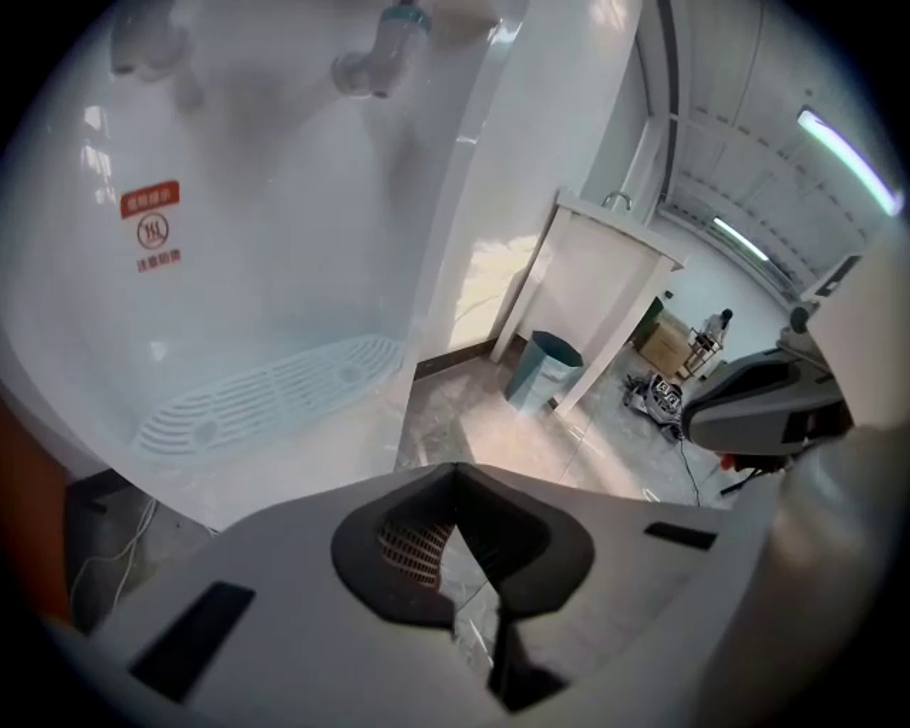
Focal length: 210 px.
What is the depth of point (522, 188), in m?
0.538
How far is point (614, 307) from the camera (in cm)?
67.6
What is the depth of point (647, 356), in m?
2.267
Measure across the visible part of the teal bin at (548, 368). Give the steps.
True size ≈ 33.5 cm
Edges: (524, 411), (563, 339)
Size in the image = √((563 - 524)² + (411 - 339)²) = 82 px
